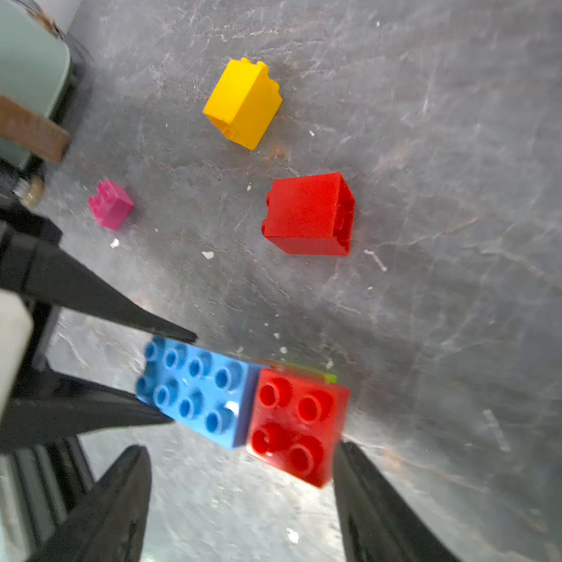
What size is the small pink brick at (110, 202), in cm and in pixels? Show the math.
Actual size: about 3.7 cm
Edges: (97, 222), (121, 188)
Size in the image = sqrt((121 - 97)^2 + (222 - 188)^2) = 42 px
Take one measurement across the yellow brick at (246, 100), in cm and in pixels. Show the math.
Actual size: about 4.4 cm
Edges: (216, 84), (273, 116)
Size in the image = sqrt((273 - 216)^2 + (116 - 84)^2) = 65 px
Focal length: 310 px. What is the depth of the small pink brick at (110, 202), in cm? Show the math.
Distance = focal length * actual size / size in the image = 310 * 3.7 / 42 = 27.3 cm
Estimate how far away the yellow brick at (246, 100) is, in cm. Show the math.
Distance = focal length * actual size / size in the image = 310 * 4.4 / 65 = 21.0 cm
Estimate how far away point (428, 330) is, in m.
0.149
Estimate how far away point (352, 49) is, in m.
0.202
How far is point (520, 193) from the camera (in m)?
0.141
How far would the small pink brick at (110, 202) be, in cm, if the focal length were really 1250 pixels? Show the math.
Distance = focal length * actual size / size in the image = 1250 * 3.7 / 42 = 110.1 cm
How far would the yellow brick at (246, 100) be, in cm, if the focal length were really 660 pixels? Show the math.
Distance = focal length * actual size / size in the image = 660 * 4.4 / 65 = 44.7 cm
